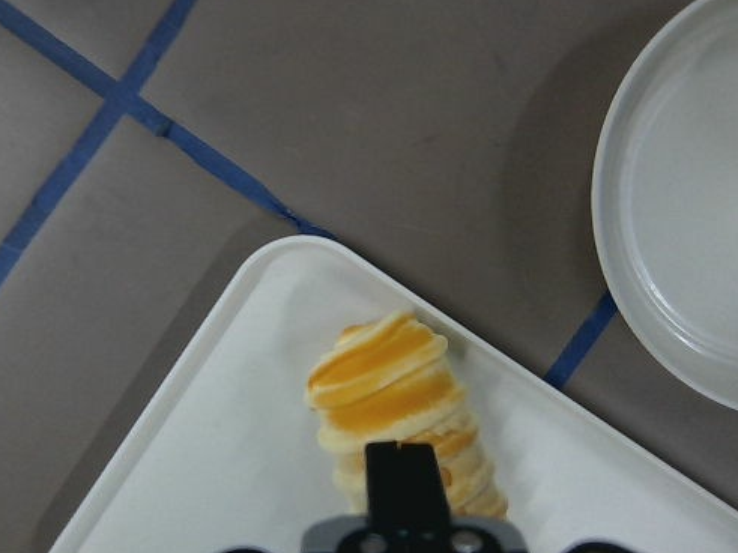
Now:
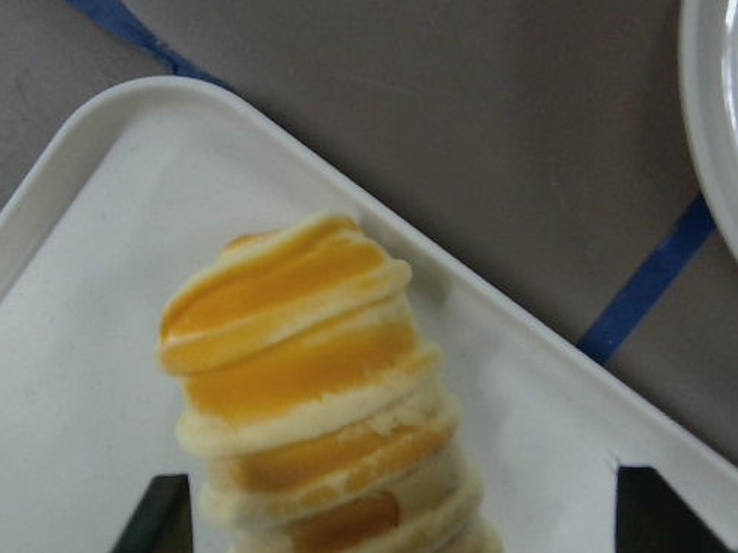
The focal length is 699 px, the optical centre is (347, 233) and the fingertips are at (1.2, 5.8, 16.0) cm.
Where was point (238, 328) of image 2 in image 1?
[360, 381]
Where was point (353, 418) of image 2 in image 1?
[424, 428]
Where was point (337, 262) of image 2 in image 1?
[409, 340]
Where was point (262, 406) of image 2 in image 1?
[374, 423]
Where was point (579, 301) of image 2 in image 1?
[544, 351]
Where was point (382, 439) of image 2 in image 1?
[440, 438]
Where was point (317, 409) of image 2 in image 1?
[404, 424]
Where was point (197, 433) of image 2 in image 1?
[335, 440]
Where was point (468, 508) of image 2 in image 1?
[487, 476]
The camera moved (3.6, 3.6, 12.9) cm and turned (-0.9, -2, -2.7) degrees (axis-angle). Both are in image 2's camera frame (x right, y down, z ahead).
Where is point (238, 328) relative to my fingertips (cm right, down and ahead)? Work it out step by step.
Same point in image 1: (360, 381)
Lens distortion: small
Corrected for the turn = (360, 381) rotated by (0.9, 2, 2.7) degrees = (378, 371)
Shift in x = 378 - 238 = 140 px
Pixels from centre = 378 - 347 = 31 px
Depth = (focal length * move right - pixels from centre * move ahead) / shift = (699 * 3.6 - 31 * 12.9) / 140 = (2516.4 - 399.9) / 140 = 2116.5 / 140 = 15.1 cm
Right of the camera = (x - centre x) * depth / focal length = (238 - 347) * 15.1 / 699 = -2.4 cm
Down from the camera = (y - centre y) * depth / focal length = (328 - 233) * 15.1 / 699 = 2.1 cm
From the fingertips = (right, down, depth) - fingertips = (-2.4, 2.1, 15.1) - (1.2, 5.8, 16.0) = (-3.6, -3.7, -0.9) cm
Is that point where the fingertips would close? no
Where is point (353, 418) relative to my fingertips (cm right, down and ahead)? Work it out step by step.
Same point in image 1: (424, 428)
Lens distortion: small
Corrected for the turn = (424, 428) rotated by (0.9, 2, 2.7) degrees = (439, 421)
Shift in x = 439 - 353 = 86 px
Pixels from centre = 439 - 347 = 92 px
Depth = (focal length * move right - pixels from centre * move ahead) / shift = (699 * 3.6 - 92 * 12.9) / 86 = (2516.4 - 1186.8) / 86 = 1329.6 / 86 = 15.5 cm
Right of the camera = (x - centre x) * depth / focal length = (353 - 347) * 15.5 / 699 = 0.1 cm
Down from the camera = (y - centre y) * depth / focal length = (418 - 233) * 15.5 / 699 = 4.1 cm
From the fingertips = (right, down, depth) - fingertips = (0.1, 4.1, 15.5) - (1.2, 5.8, 16.0) = (-1.1, -1.7, -0.5) cm
Is that point where the fingertips would close? maybe
